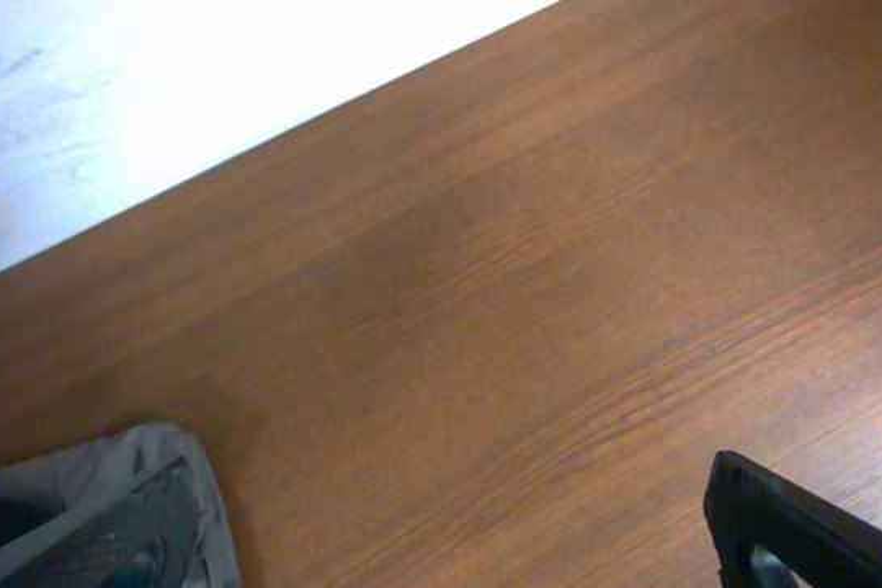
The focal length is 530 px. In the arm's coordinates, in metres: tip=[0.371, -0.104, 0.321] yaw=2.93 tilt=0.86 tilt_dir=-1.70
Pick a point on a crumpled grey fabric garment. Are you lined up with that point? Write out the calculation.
Crumpled grey fabric garment: at (97, 476)
Going straight down, the gripper lands at: (493, 508)
Offset right in the image ≈ -0.292 m
Offset up in the image ≈ 0.019 m
Image right, in the arm's axes = (cos(yaw), sin(yaw)) = (cos(2.93), sin(2.93)) = (-0.978, 0.210)
Image up, in the arm's axes = (-sin(yaw), cos(yaw)) = (-0.210, -0.978)
Move = offset right × image right + offset up × image up = -0.292 × (-0.978, 0.210) + 0.019 × (-0.210, -0.978) = (0.282, -0.080) m
New position = tip + move = (0.371, -0.104) + (0.282, -0.080) = (0.653, -0.184) m
Distance to move = √(0.282² + (-0.080)²) = 0.293 m
Lined up (within 0.02 m)? 0.293 ≥ 0.02, so no
